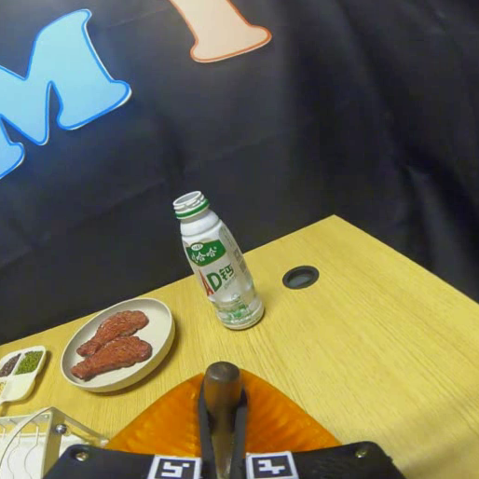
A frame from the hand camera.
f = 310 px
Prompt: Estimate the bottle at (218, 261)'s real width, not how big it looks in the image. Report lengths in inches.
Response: 2.3 in

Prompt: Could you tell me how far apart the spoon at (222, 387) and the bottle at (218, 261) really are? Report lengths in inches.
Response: 9.1 in or so.

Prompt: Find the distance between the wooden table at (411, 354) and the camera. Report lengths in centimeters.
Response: 23.7 cm from the camera.

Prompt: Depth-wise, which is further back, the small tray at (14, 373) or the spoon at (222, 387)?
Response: It would be the small tray.

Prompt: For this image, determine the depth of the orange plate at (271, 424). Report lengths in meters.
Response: Looks like 0.094 m.

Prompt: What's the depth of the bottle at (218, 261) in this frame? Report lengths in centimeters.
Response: 33.1 cm from the camera.

